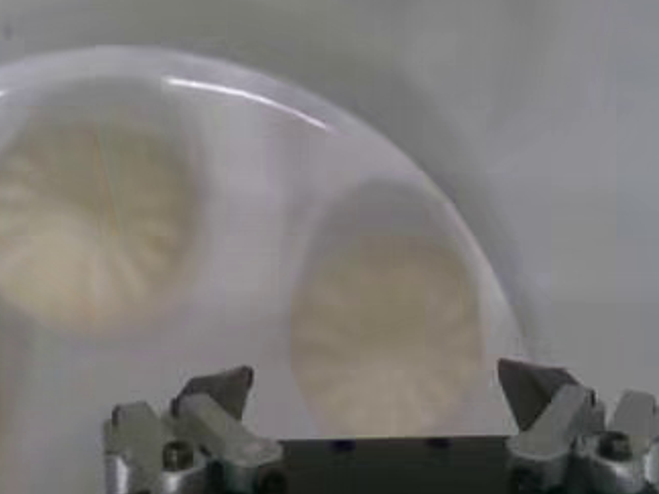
Q1. From this vantage point, how far off is the spot at x=422, y=31? (in millimeters) Number only.
A1. 329

Q2. What distance separates the spot at x=367, y=409 from the camera? (in millimeters) Number only.
A2. 286

Q3. How much distance separates the camera from the spot at x=487, y=312? (in millimeters) Number only.
A3. 291

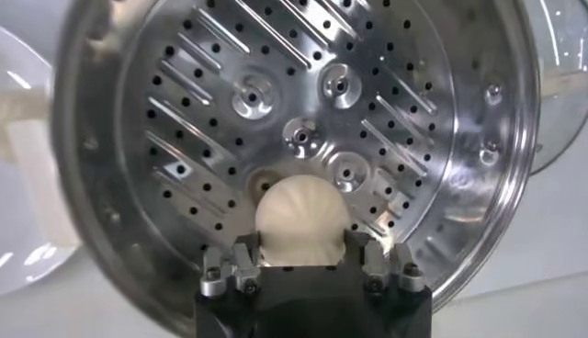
Q4. From this vantage point, how far off is the spot at x=512, y=297? (in millimeters) Number only.
A4. 538

Q5. What distance separates the spot at x=363, y=139 from the camera? (in millimeters) Number only.
A5. 259

Q6. How much distance separates the camera from the spot at x=115, y=299? (in millimeters) Number only.
A6. 402

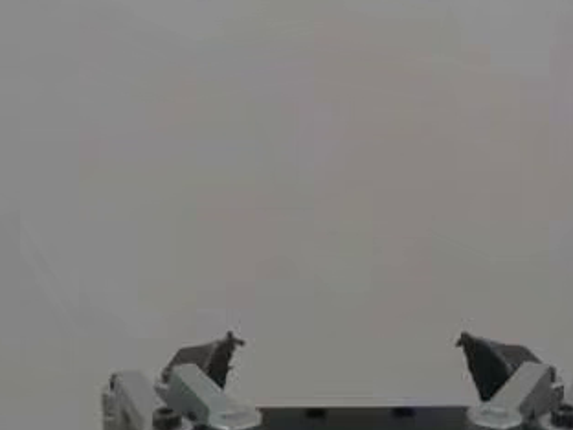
Q7. From this vantage point, how far off is the spot at x=360, y=146? (in millimeters) Number only.
A7. 632

Q8. What distance separates the spot at x=28, y=300 from the camera? (in millimeters) Number only.
A8. 622

Q9. How much distance separates the camera from the spot at x=421, y=260? (in millimeters) Number only.
A9. 626

